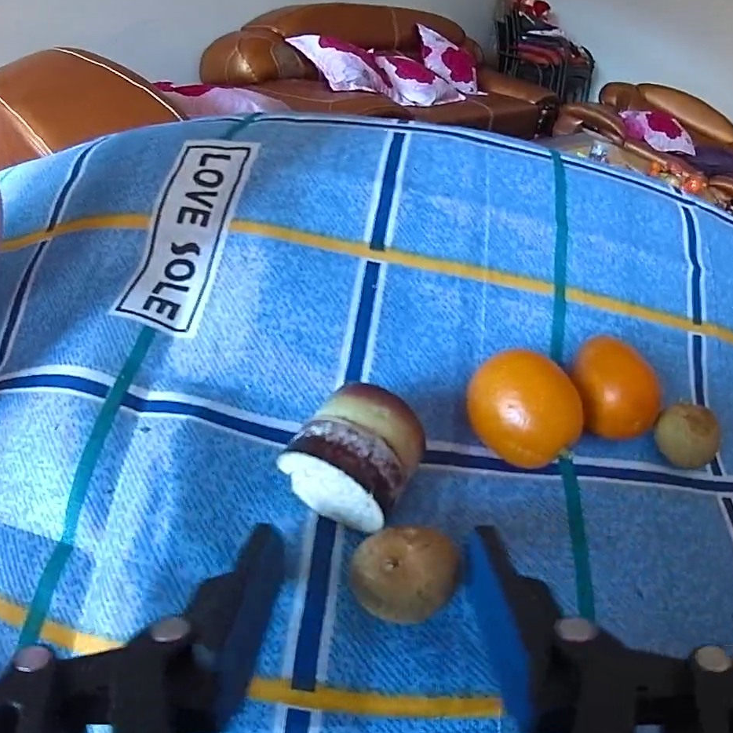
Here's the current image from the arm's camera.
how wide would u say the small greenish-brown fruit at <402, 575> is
3 cm
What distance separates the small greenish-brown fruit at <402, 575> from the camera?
11 cm
